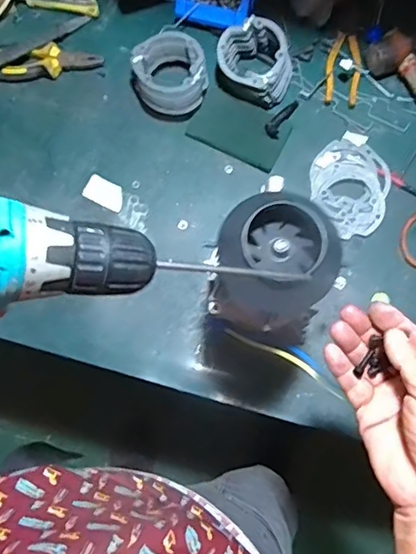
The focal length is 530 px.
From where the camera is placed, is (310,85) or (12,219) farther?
(310,85)

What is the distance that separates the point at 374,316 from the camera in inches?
16.41

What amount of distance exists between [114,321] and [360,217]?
1.277 ft

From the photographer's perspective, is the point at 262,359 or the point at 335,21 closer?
the point at 262,359

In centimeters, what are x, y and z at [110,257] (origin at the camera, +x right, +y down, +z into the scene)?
(-5.1, -1.0, 27.9)

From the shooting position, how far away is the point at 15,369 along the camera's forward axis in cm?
148.4

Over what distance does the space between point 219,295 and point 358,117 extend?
17.23 inches

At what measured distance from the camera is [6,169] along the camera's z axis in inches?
32.52

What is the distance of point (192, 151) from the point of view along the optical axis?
812 mm

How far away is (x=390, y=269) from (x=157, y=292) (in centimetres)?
34.0

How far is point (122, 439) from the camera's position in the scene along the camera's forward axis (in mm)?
1542

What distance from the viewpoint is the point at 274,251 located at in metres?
0.450

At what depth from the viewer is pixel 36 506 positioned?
0.362 m

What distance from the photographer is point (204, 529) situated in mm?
396

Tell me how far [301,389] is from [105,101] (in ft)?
1.740

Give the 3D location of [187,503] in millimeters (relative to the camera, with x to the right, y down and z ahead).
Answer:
(-19, 217, 511)

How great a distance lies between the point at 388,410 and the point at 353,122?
1.735ft

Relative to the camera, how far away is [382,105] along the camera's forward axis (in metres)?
0.807

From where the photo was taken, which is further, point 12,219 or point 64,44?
point 64,44

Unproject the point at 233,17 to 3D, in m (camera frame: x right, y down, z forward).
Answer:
(0.041, -0.410, 0.820)

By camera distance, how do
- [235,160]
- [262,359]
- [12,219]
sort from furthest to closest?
[235,160]
[262,359]
[12,219]

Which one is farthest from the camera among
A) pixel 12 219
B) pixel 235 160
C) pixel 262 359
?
pixel 235 160

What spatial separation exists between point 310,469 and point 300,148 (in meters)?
0.994
